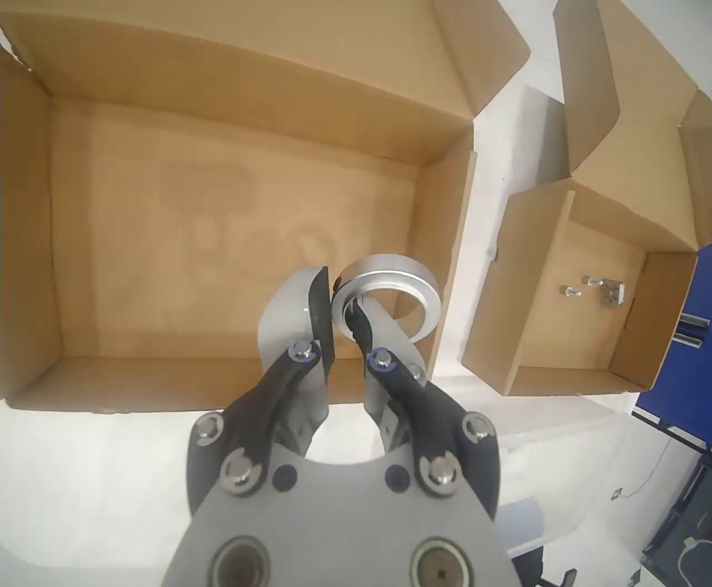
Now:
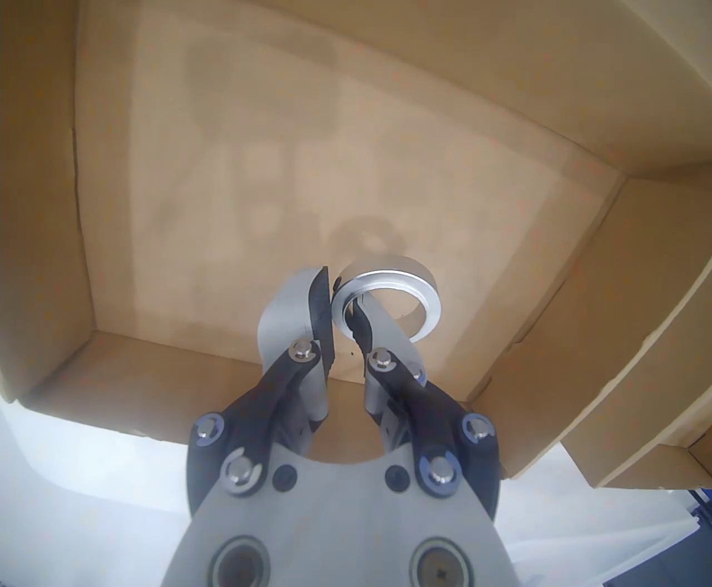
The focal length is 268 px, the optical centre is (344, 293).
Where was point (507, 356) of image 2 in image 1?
[398, 309]
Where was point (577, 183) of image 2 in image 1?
[391, 180]
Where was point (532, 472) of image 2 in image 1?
hidden
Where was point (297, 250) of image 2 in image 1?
[219, 257]
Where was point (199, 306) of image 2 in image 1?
[151, 316]
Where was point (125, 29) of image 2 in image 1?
[84, 134]
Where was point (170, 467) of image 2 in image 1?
[141, 502]
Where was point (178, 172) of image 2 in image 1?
[126, 217]
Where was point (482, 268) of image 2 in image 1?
[353, 246]
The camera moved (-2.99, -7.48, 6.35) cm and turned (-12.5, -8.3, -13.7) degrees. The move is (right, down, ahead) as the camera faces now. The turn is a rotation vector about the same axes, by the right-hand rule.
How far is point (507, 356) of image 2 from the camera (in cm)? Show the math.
In image 1: (398, 309)
Lens distortion: small
With the camera's turn undone = (398, 309) rotated by (12.5, 8.3, 13.7) degrees = (442, 268)
Parallax in y = 268 - 356 = -88 px
Pixels from centre = 268 - 293 = -25 px
Depth = (focal length × move down - pixels from centre × move ahead) / parallax = (268 × (-7.48) - (-25) × 6.35) / (-88) = (-2004.64 - (-158.75)) / (-88) = -1845.89 / (-88) = 21.0 cm
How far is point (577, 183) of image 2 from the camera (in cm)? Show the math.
In image 1: (391, 180)
Lens distortion: too large to triangulate
Depth ≈ 15.1 cm
